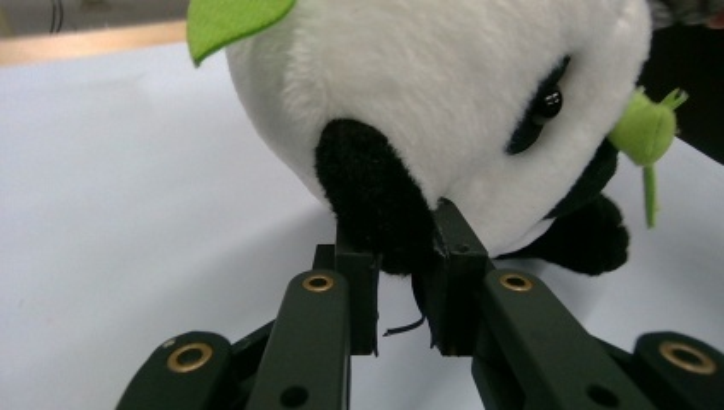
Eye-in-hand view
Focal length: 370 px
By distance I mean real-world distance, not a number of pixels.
As the crow flies, the spot at pixel [64, 96] to the spot at pixel [499, 134] is 27.1 cm.
Of the two, the spot at pixel [64, 96] and the spot at pixel [137, 221], the farther is the spot at pixel [64, 96].
The distance of the spot at pixel [256, 224] from the spot at pixel [292, 40] is about 13.5 cm.
From the lens, the spot at pixel [31, 205] is about 18.6 cm away.
Relative to the camera, the spot at pixel [292, 40] sits at a depth of 9.7 cm.
Relative to the camera, the spot at pixel [446, 364] sits at a depth of 18.7 cm.
